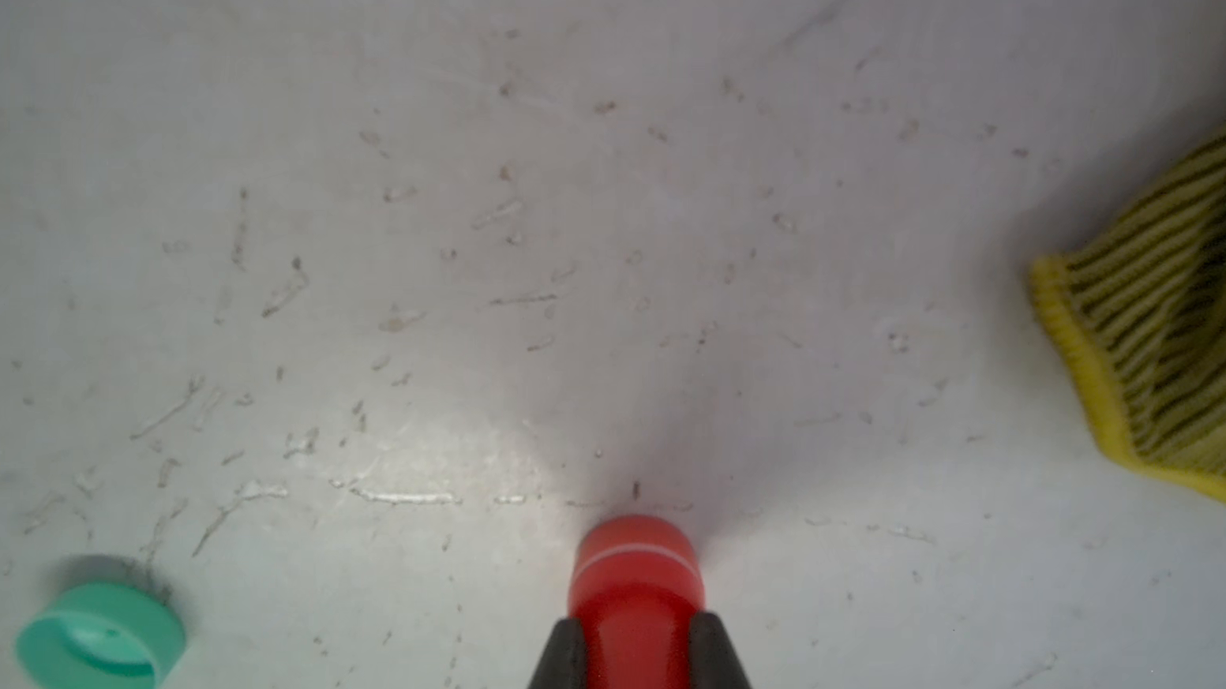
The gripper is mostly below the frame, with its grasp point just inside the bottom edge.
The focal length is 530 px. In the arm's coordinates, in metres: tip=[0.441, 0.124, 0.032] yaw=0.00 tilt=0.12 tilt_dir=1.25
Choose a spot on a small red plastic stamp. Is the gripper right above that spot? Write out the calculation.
Small red plastic stamp: at (635, 668)
Going straight down, the gripper lands at: (635, 645)
Error right in the picture ≈ -0.001 m
Error up in the picture ≈ 0.007 m, after correcting for the viewing angle (in raw pixels, the point is below the landing spot)
Picture right, in the arm's axes = (cos(yaw), sin(yaw)) = (cos(0.00), sin(0.00)) = (1.000, 0.000)
Picture up, in the arm's axes = (-sin(yaw), cos(yaw)) = (0.000, 1.000)
Move = error right * picture right + error up * picture up = -0.001 * (1.000, 0.000) + 0.007 * (0.000, 1.000) = (-0.001, 0.007) m
Goal = tip + move = (0.441, 0.124) + (-0.001, 0.007) = (0.440, 0.131) m
Distance to move = sqrt((-0.001)^2 + 0.007^2) = 0.007 m
Lined up (within 0.02 m)? 0.007 < 0.02, so yes
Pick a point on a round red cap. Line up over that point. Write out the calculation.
Round red cap: at (635, 537)
Going straight down, the gripper lands at: (635, 645)
Error right in the picture ≈ 0.000 m
Error up in the picture ≈ 0.013 m
Picture right, in the arm's axes = (cos(yaw), sin(yaw)) = (cos(0.00), sin(0.00)) = (1.000, 0.000)
Picture up, in the arm's axes = (-sin(yaw), cos(yaw)) = (0.000, 1.000)
Move = error right * picture right + error up * picture up = 0.000 * (1.000, 0.000) + 0.013 * (0.000, 1.000) = (0.000, 0.013) m
Goal = tip + move = (0.441, 0.124) + (0.000, 0.013) = (0.441, 0.137) m
Distance to move = sqrt(0.000^2 + 0.013^2) = 0.013 m
Lined up to begin with (within 0.02 m)? 0.013 < 0.02, so yes
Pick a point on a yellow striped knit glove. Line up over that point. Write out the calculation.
Yellow striped knit glove: at (1212, 339)
Going straight down, the gripper lands at: (635, 645)
Error right in the picture ≈ 0.088 m
Error up in the picture ≈ 0.053 m
Picture right, in the arm's axes = (cos(yaw), sin(yaw)) = (cos(0.00), sin(0.00)) = (1.000, 0.000)
Picture up, in the arm's axes = (-sin(yaw), cos(yaw)) = (0.000, 1.000)
Move = error right * picture right + error up * picture up = 0.088 * (1.000, 0.000) + 0.053 * (0.000, 1.000) = (0.088, 0.053) m
Goal = tip + move = (0.441, 0.124) + (0.088, 0.053) = (0.529, 0.177) m
Distance to move = sqrt(0.088^2 + 0.053^2) = 0.103 m
Lined up to begin with (within 0.02 m)? 0.103 >= 0.02, so no
